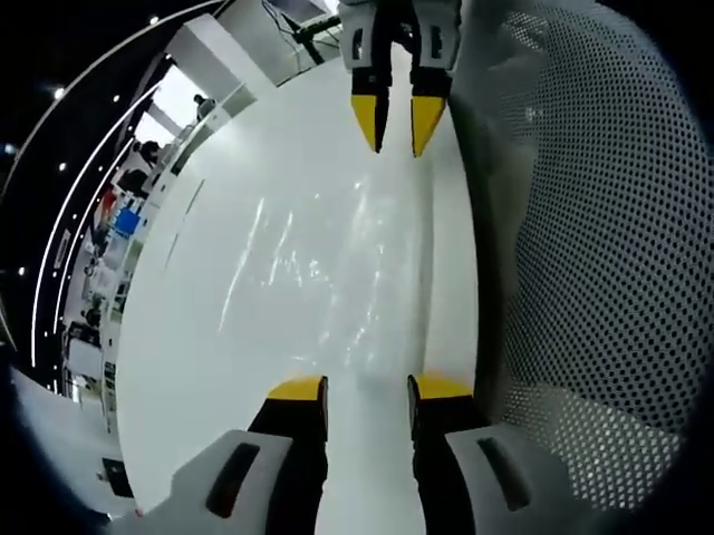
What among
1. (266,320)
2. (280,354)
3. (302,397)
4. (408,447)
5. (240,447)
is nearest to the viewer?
(240,447)

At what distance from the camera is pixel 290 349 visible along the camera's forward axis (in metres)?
0.204

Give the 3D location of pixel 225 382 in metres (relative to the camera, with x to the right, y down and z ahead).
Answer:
(-0.164, 0.136, 0.224)

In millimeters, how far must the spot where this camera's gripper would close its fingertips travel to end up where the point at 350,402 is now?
60

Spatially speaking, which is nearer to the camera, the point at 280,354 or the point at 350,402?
the point at 350,402

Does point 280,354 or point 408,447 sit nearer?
point 408,447

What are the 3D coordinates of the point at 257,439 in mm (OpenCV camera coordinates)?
(-32, 52, 53)

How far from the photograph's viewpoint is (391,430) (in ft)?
0.445

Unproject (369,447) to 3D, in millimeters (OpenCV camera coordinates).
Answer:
(5, 129, 135)

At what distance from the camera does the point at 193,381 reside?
257 millimetres

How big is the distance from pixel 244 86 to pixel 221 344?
14.522ft

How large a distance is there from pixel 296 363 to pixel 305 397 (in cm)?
11.9

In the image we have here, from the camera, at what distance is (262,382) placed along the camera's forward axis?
201mm

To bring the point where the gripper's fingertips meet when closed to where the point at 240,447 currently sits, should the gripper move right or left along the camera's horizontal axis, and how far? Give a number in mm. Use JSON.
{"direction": "left", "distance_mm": 33}

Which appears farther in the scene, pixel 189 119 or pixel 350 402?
pixel 189 119

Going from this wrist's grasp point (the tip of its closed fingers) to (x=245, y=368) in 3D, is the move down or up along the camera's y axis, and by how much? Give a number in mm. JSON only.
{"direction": "down", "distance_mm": 58}

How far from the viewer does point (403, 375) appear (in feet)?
0.495

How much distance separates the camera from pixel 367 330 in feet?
0.587

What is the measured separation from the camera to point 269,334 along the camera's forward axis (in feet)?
0.732

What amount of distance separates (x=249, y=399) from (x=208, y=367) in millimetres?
107

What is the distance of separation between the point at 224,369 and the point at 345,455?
0.601 ft

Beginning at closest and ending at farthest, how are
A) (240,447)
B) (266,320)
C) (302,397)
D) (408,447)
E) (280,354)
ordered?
(240,447) < (302,397) < (408,447) < (280,354) < (266,320)

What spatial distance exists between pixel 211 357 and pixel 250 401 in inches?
4.21

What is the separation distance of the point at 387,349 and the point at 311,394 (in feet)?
0.282

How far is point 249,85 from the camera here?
274.1 cm

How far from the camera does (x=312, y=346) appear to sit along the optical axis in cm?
19.5

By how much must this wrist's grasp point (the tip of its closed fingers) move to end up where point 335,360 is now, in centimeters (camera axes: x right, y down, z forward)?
(-2.0, 2.3, 5.5)
